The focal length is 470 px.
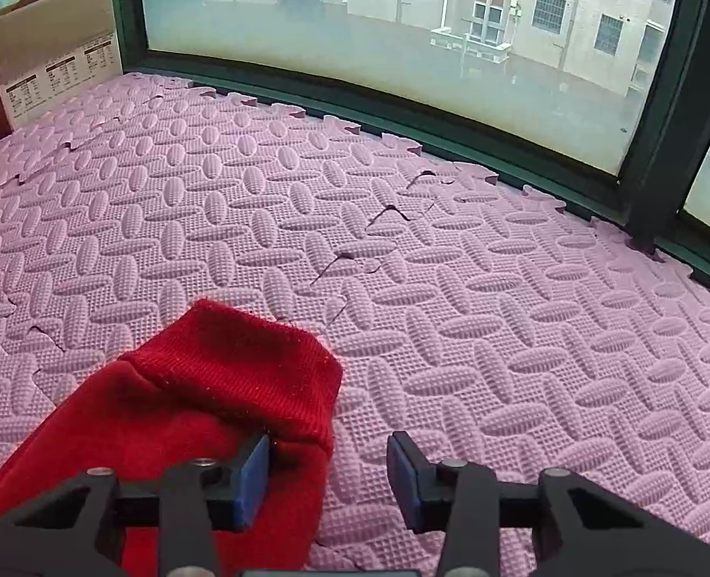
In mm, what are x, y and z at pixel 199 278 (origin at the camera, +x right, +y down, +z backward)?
(-81, -6, -238)

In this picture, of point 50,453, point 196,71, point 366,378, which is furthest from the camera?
point 196,71

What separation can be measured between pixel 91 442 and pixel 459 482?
132 millimetres

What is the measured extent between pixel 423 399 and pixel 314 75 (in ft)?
1.191

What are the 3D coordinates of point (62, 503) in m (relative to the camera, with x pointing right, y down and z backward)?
(-0.055, 0.039, -0.069)

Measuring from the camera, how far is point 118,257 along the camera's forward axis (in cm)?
24.6

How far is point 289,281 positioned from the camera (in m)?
0.241

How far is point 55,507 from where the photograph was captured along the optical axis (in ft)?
0.222

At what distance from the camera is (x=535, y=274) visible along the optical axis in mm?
258

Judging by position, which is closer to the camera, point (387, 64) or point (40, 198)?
point (40, 198)

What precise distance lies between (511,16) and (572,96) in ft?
0.256

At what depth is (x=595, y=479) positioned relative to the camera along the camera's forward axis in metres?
0.170

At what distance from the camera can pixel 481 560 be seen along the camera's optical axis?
0.058m

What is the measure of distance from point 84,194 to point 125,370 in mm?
195

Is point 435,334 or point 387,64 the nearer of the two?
point 435,334

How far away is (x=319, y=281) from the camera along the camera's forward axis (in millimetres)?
242

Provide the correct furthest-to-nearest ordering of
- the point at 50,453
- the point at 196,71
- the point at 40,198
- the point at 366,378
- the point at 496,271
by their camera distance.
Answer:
the point at 196,71, the point at 40,198, the point at 496,271, the point at 366,378, the point at 50,453

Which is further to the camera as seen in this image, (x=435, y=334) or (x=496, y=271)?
(x=496, y=271)

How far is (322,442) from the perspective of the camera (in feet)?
0.507

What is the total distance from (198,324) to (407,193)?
0.578ft

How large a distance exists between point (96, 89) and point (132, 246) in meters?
0.340

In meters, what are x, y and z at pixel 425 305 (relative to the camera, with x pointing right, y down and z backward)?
(0.035, 0.008, -0.235)

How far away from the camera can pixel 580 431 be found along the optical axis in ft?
0.613
